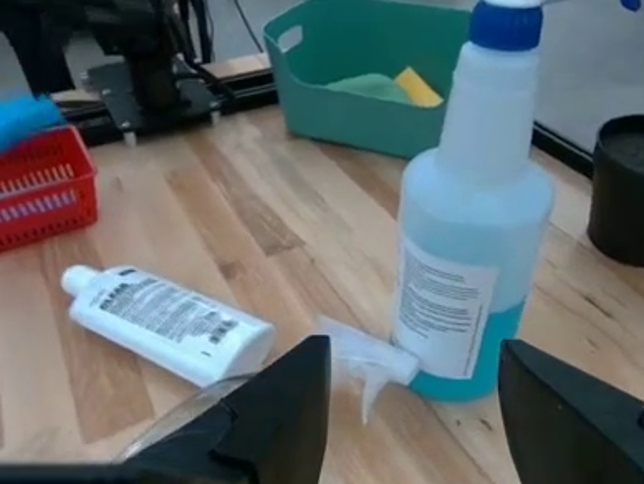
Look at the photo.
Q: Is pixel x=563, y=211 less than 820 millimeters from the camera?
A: Yes.
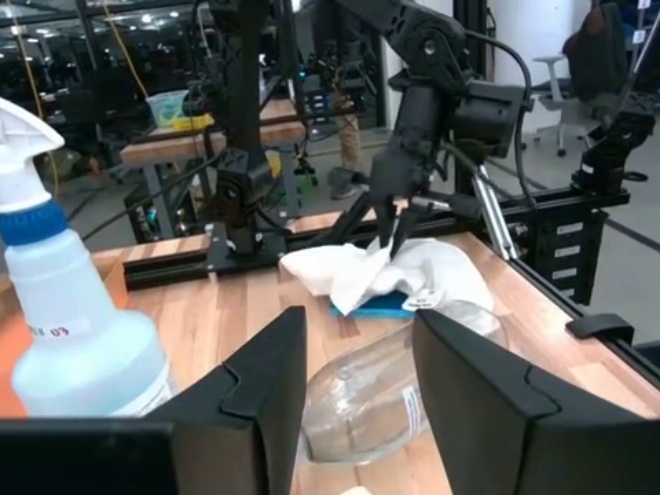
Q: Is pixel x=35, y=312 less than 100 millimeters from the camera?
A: No.
